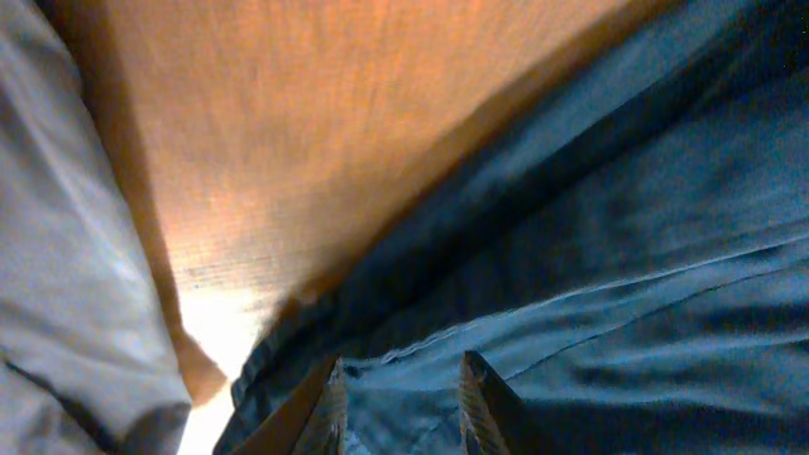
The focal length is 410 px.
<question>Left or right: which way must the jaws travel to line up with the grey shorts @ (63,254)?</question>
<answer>left</answer>
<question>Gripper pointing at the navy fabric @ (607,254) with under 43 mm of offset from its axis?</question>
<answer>no</answer>
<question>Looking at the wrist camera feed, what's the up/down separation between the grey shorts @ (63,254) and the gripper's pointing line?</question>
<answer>up: 5 mm</answer>
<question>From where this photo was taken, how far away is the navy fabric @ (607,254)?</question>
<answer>136 mm</answer>
